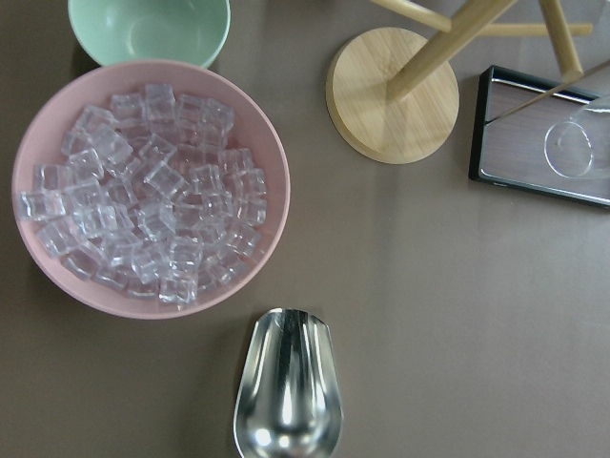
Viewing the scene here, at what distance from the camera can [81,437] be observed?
0.387 metres

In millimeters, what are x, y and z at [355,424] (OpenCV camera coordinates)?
(50, 196, 439)

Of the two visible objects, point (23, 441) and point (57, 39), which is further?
point (57, 39)

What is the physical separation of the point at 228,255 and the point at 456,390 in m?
0.285

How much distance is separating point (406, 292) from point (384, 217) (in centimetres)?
8.3

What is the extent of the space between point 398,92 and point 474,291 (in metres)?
0.229

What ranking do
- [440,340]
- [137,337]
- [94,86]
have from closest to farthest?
[94,86]
[137,337]
[440,340]

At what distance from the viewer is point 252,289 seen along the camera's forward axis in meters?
0.430

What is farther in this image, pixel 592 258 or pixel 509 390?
pixel 592 258

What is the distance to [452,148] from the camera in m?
0.493

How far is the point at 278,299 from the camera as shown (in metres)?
0.434

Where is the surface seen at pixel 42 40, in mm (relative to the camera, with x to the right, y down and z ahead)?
(-249, -177, 415)

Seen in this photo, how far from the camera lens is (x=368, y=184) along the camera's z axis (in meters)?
0.468

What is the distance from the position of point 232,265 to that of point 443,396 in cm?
26.9

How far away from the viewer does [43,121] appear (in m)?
0.322

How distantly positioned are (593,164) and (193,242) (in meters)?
0.472

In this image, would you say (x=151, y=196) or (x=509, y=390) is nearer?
(x=151, y=196)

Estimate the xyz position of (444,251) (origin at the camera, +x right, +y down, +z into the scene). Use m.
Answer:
(0.150, 0.026, 0.478)

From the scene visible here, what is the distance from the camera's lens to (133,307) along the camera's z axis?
33.2cm

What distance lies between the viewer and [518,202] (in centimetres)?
50.4

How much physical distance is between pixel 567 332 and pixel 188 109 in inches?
18.51

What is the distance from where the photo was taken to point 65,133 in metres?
0.347

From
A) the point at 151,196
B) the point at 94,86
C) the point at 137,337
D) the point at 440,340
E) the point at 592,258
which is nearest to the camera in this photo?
the point at 94,86
